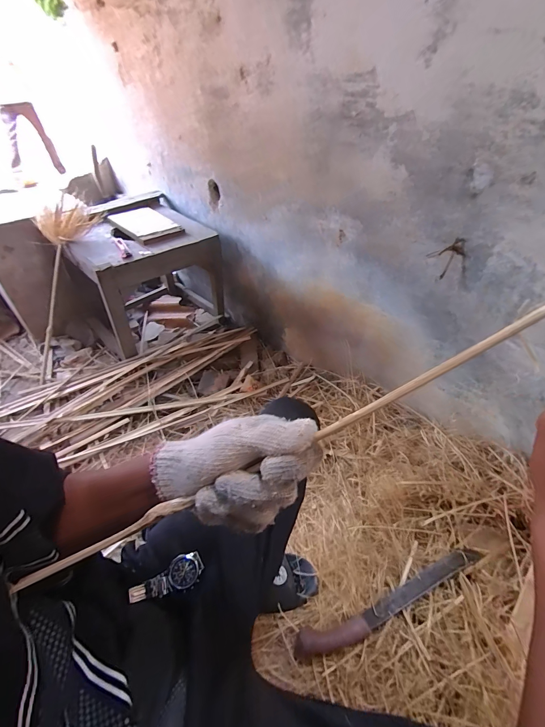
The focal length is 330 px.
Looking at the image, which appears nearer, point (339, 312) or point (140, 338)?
point (339, 312)

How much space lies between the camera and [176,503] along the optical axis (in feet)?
0.850

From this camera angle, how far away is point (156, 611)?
37.2cm

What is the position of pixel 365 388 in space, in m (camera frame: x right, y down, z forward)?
(0.310, 0.084, 1.092)

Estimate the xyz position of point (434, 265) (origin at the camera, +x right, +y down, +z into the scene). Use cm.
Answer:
(37.2, -22.5, 75.0)

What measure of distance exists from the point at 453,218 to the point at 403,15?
35.3cm

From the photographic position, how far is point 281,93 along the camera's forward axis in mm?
798

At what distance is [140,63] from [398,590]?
1.825 meters

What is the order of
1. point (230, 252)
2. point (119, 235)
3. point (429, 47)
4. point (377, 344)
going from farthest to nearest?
point (230, 252) > point (119, 235) > point (377, 344) > point (429, 47)

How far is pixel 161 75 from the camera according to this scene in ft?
3.645

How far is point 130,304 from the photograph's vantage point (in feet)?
5.413

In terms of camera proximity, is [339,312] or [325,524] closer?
[325,524]

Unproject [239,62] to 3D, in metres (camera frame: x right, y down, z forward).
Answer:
(-0.085, -0.775, 0.842)

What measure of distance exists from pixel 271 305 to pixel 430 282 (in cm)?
57.7

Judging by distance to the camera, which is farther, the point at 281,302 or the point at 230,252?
the point at 230,252

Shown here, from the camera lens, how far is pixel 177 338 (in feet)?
4.383

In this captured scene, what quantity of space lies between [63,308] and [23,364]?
313 mm

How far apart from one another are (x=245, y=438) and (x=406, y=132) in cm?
71.5

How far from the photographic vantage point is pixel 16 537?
0.935ft

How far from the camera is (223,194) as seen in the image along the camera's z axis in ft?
3.787

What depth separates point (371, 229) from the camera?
2.657 ft

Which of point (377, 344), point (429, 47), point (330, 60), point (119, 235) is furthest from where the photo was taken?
point (119, 235)

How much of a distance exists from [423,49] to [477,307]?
1.608ft
